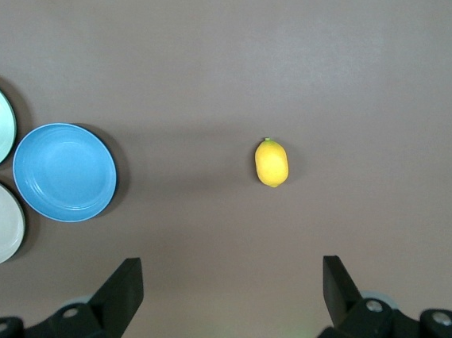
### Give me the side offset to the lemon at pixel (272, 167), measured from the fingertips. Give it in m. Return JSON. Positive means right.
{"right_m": 0.047}

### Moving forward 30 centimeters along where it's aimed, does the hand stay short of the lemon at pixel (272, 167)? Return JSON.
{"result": true}

